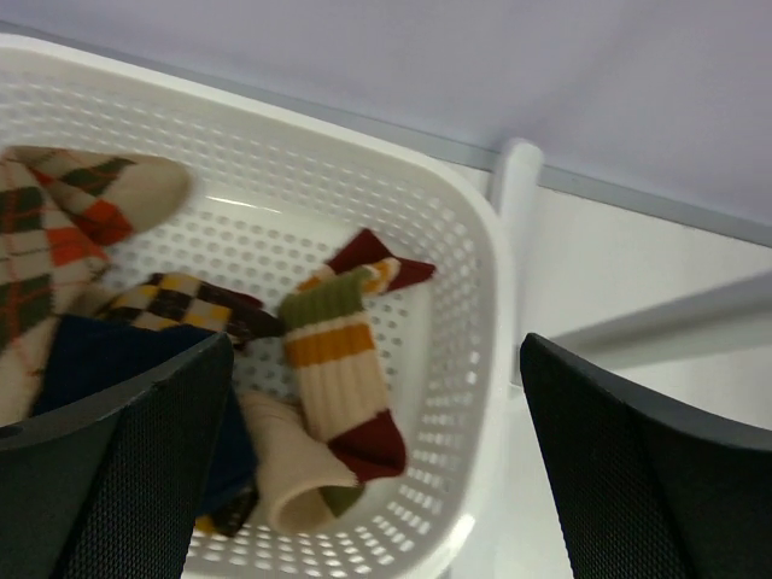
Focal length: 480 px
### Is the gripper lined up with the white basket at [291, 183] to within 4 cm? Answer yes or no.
No

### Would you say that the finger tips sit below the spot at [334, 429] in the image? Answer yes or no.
No

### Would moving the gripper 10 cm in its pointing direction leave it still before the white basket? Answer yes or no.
Yes

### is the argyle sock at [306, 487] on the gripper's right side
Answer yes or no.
No

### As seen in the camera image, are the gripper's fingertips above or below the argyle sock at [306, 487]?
Above

